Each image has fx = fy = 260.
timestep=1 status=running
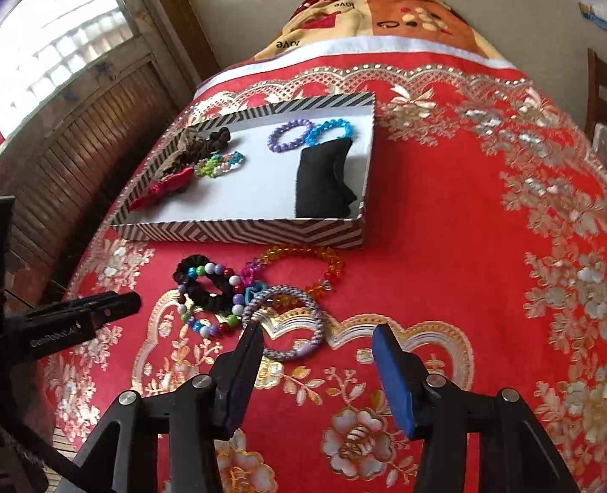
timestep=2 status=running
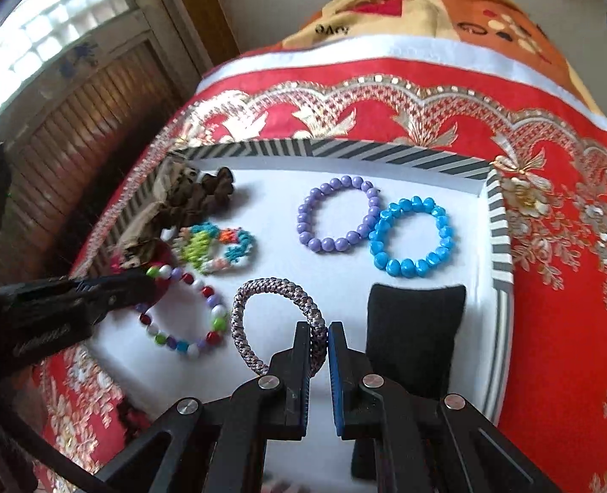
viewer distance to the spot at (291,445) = 117 millimeters
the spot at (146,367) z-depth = 166 millimeters
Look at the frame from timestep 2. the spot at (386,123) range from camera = 239 millimeters
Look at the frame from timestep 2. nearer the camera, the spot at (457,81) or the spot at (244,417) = The spot at (244,417)
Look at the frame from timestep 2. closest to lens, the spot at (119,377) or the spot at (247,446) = The spot at (247,446)
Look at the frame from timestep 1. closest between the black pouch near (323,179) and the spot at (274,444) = The spot at (274,444)
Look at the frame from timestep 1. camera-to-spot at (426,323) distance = 158 millimeters
